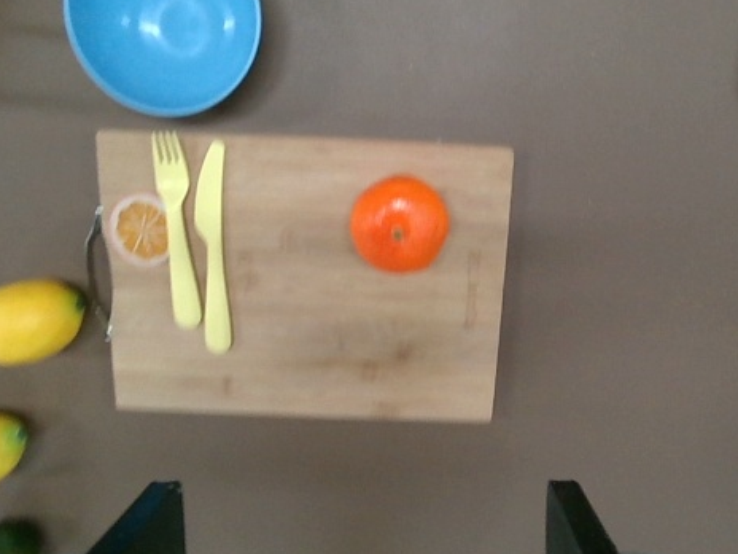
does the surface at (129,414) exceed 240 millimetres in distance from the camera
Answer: yes
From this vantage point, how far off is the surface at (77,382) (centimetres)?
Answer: ~55.9 centimetres
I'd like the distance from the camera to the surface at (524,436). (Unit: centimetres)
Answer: ~55.8 centimetres
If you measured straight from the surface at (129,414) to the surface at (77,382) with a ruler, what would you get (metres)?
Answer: ~0.053 metres
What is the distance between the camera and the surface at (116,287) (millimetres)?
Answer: ~521 millimetres
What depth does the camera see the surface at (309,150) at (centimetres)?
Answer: ~48.5 centimetres
